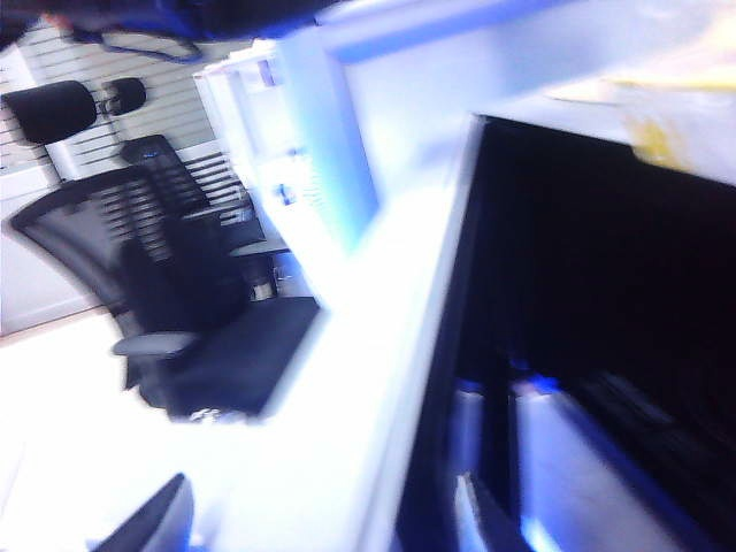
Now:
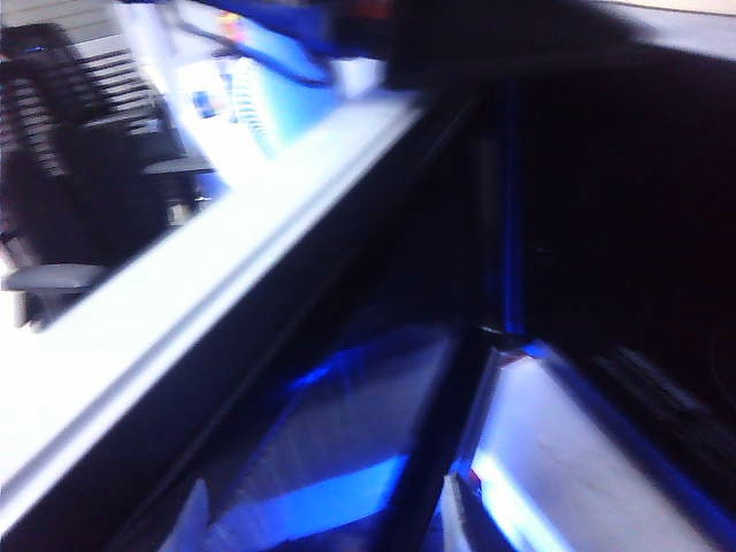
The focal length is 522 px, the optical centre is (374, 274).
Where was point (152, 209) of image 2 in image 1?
[238, 286]
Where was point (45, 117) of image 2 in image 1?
[154, 212]
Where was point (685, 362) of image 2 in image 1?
[659, 384]
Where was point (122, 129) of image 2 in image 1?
[216, 219]
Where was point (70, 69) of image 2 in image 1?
[177, 170]
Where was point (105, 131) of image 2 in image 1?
[202, 222]
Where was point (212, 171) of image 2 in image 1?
[286, 252]
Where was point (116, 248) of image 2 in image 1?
[207, 320]
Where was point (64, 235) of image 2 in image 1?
[165, 309]
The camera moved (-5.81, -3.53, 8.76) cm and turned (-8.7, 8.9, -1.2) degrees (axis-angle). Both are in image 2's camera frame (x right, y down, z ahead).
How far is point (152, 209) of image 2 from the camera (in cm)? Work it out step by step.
In image 1: (238, 286)
Lens distortion: small
Corrected for the turn = (238, 286) rotated by (8.7, -8.9, 1.2) degrees = (146, 201)
Disparity in y = 201 - 209 = -8 px, too small to triangulate
Depth ≈ 136.5 cm
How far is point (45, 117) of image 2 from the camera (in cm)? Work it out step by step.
In image 1: (154, 212)
Lens distortion: small
Corrected for the turn = (154, 212) rotated by (8.7, -8.9, 1.2) degrees = (44, 114)
Disparity in y = 114 - 117 = -3 px, too small to triangulate
Depth ≈ 122.8 cm
